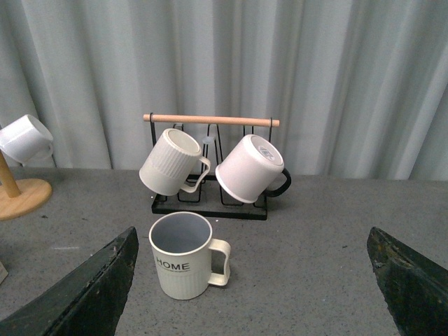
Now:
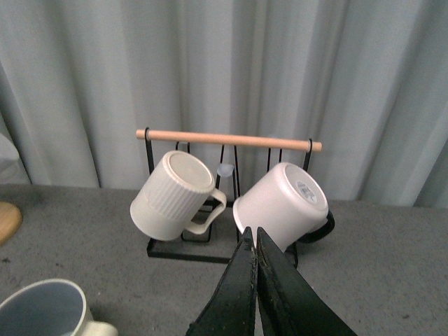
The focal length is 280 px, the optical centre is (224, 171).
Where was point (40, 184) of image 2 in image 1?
[63, 167]
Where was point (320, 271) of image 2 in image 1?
[285, 221]
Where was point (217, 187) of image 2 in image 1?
[203, 156]
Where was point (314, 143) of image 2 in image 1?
[273, 120]
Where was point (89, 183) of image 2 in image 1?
[104, 165]
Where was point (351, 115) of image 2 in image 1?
[310, 104]
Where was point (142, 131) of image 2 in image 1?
[147, 115]
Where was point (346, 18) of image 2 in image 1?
[301, 30]
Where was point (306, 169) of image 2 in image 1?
[269, 140]
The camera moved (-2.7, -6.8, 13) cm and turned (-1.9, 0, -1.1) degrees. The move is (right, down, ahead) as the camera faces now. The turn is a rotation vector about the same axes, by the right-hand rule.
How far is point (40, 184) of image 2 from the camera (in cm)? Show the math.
Match in image 1: (63, 167)
Lens distortion: small
With the camera's turn undone = (63, 167) rotated by (1.9, 0, 1.1) degrees = (63, 155)
Disparity in y = 155 - 184 = -29 px
Pixels from centre = 155 - 171 = -16 px
Depth = (focal length · move down - pixels from centre · move ahead) / disparity = (280 · (-6.8) - (-16) · 13) / (-29) = (-1904 - (-208)) / (-29) = -1696 / (-29) = 58.5 cm
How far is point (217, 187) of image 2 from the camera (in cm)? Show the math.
Match in image 1: (203, 156)
Lens distortion: small
With the camera's turn undone = (203, 156) rotated by (1.9, 0, 1.1) degrees = (203, 146)
Disparity in y = 146 - 187 = -41 px
Pixels from centre = 146 - 171 = -25 px
Depth = (focal length · move down - pixels from centre · move ahead) / disparity = (280 · (-6.8) - (-25) · 13) / (-41) = (-1904 - (-325)) / (-41) = -1579 / (-41) = 38.5 cm
